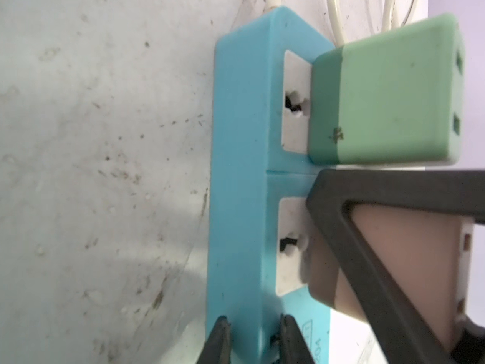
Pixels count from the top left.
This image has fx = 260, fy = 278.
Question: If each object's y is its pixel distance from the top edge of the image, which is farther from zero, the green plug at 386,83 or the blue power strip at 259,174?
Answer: the blue power strip

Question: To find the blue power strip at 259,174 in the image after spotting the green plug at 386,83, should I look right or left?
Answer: left

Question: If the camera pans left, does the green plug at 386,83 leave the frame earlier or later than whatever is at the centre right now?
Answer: earlier

